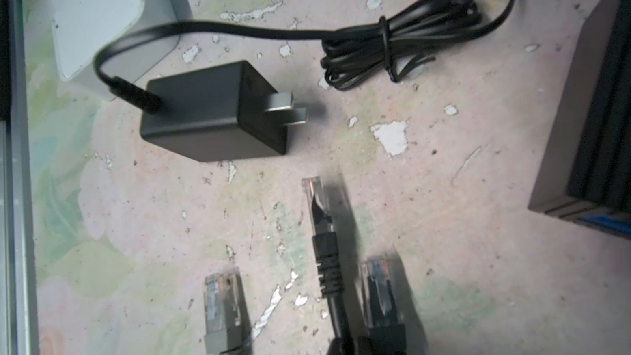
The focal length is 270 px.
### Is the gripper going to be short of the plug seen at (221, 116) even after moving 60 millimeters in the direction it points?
No

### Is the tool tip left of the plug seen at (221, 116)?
No

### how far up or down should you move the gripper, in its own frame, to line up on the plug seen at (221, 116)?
Up by 66 millimeters

